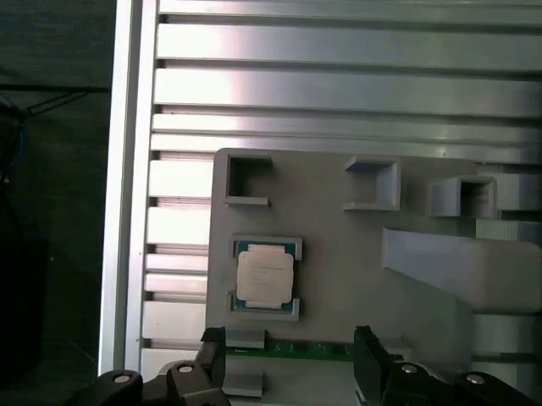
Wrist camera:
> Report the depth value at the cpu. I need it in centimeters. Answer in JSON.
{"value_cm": 26.0}
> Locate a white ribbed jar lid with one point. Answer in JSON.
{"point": null}
